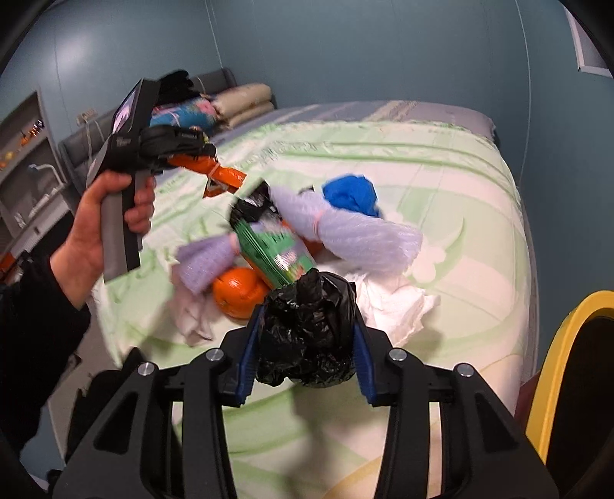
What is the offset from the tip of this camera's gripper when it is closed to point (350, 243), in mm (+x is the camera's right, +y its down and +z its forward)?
(29, -41, 35)

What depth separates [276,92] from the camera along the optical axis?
1796 millimetres

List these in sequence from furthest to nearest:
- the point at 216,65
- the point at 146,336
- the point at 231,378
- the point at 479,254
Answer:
the point at 216,65
the point at 146,336
the point at 479,254
the point at 231,378

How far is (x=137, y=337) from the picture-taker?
230 mm

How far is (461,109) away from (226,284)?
147.4 cm

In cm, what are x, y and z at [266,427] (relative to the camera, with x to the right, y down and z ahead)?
(-3.0, 13.0, 13.5)

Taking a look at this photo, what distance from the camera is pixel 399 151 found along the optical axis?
0.438 m

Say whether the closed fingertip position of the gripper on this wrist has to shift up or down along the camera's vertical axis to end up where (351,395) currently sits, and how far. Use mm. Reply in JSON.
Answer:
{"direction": "down", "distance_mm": 67}

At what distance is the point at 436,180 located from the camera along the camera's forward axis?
0.319m

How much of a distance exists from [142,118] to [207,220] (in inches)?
10.06

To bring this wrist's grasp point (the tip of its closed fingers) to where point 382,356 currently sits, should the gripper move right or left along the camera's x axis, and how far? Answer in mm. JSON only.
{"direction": "right", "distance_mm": 27}

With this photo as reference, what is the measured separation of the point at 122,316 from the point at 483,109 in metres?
1.831

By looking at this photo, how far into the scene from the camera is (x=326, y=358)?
11.0 centimetres

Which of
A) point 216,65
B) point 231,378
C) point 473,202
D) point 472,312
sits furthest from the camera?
point 216,65

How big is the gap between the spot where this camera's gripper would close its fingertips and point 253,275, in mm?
107

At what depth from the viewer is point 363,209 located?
252 millimetres

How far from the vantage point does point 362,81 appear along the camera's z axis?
134.4 cm

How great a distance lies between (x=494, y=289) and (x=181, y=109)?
1.731m

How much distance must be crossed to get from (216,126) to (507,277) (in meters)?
1.876

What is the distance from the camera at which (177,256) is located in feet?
0.721

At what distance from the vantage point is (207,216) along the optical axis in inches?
16.79

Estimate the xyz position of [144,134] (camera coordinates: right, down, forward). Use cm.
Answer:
(-15.8, -11.2, 16.8)

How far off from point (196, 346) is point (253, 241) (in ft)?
0.399

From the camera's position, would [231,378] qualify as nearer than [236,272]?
Yes

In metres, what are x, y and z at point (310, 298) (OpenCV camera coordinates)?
(0.002, 0.022, 0.107)

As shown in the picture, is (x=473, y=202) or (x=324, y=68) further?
(x=324, y=68)

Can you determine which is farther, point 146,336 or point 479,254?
point 146,336
